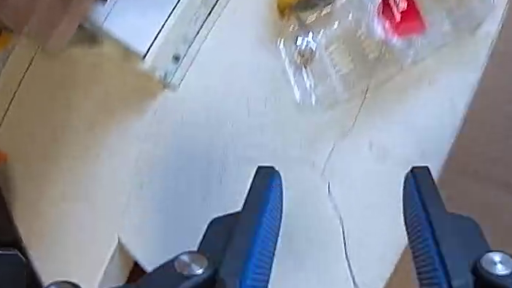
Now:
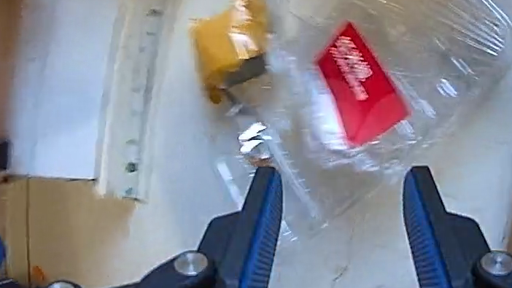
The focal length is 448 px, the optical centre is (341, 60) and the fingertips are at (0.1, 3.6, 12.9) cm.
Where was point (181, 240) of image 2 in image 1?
[205, 116]
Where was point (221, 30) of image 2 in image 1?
out of view
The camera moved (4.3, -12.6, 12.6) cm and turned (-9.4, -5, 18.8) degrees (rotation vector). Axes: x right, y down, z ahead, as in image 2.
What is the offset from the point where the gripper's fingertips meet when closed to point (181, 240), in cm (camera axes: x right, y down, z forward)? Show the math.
Same point in image 1: (205, 116)
Lens distortion: too large to triangulate
Depth by eye ≈ 32.9 cm
Right of the camera ≈ -13.0 cm
Down from the camera ≈ 14.7 cm
Offset = (right, down, depth) - fingertips = (-13.0, 14.7, 32.9) - (0.1, 3.6, 12.9) = (-13.1, 11.1, 20.0) cm
Is that point where the fingertips would close? no
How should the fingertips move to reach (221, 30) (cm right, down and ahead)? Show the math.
Same point in image 1: out of view, so can't triangulate
Depth by eye ≈ 27.8 cm
Right of the camera ≈ -7.6 cm
Down from the camera ≈ -1.9 cm
Offset = (right, down, depth) - fingertips = (-7.6, -1.9, 27.8) - (0.1, 3.6, 12.9) = (-7.7, -5.5, 14.9) cm
Is that point where the fingertips would close? no
